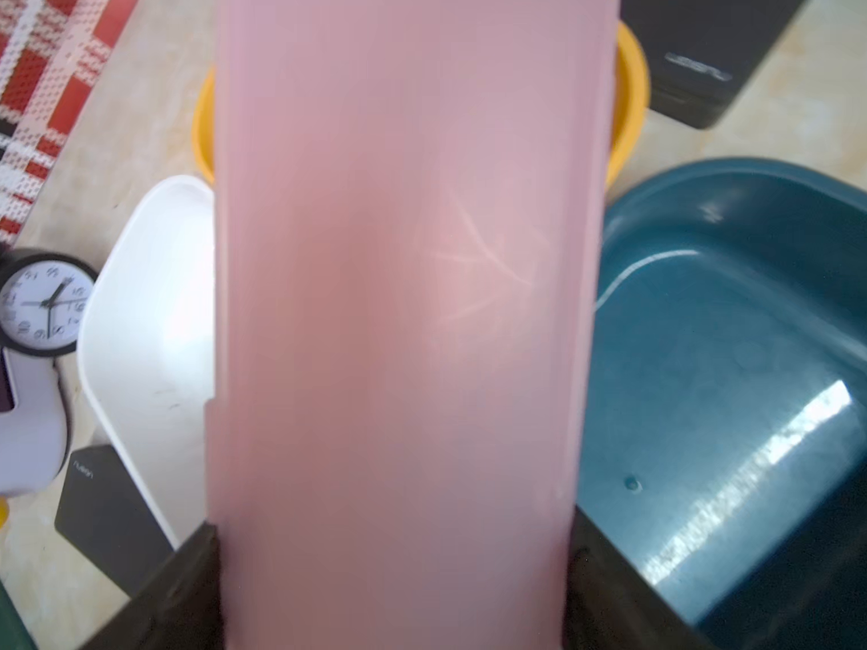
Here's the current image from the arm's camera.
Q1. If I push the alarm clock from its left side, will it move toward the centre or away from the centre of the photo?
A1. toward the centre

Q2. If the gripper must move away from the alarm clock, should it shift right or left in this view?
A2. right

